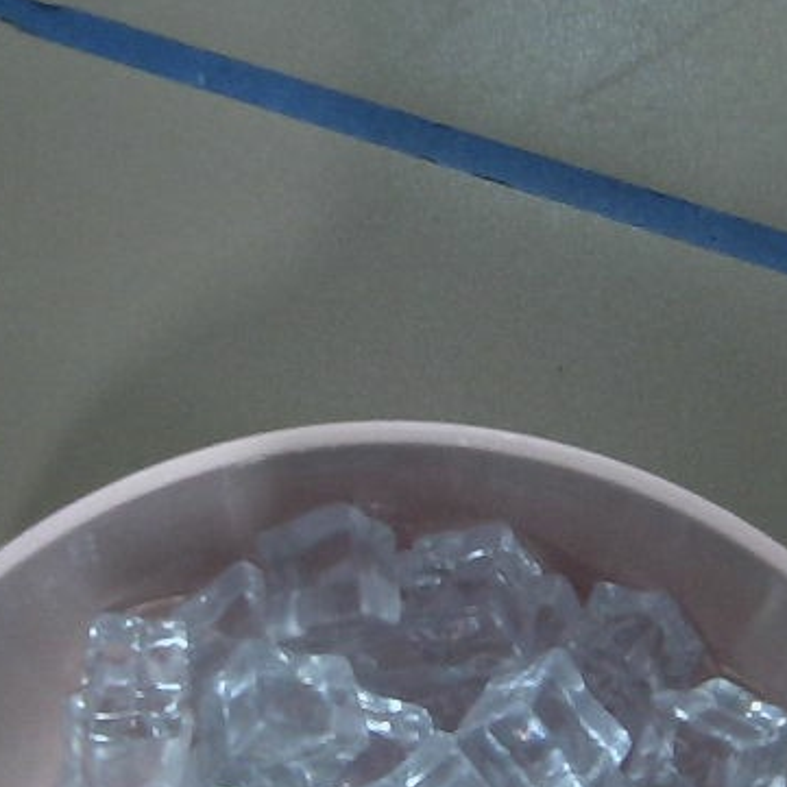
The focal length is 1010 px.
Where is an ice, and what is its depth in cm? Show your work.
Pixel: (535, 733)
Opposite edges: (488, 783), (594, 700)
Size in pixels = √((594 - 488)² + (783 - 700)²) = 135 px
Actual size ≈ 2.6 cm
Distance from the camera = focal length · actual size / size in pixels = 1010 · 2.6 / 135 = 19.5 cm
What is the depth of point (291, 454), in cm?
15.4
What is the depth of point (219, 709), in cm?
19.3
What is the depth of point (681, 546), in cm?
16.5
